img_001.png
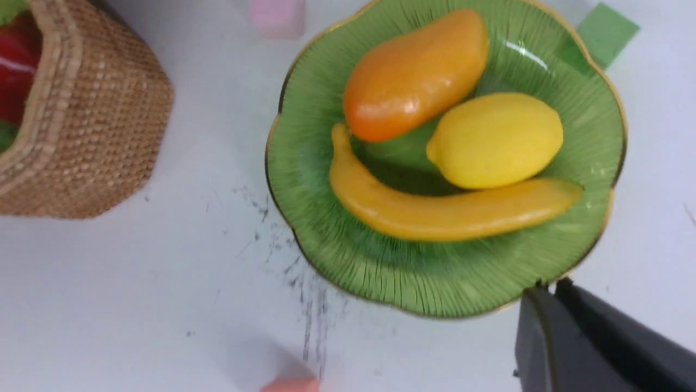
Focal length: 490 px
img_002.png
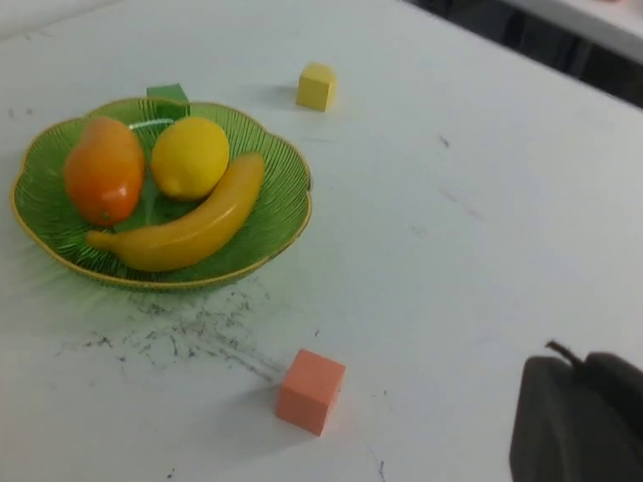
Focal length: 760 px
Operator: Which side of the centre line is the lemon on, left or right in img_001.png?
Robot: right
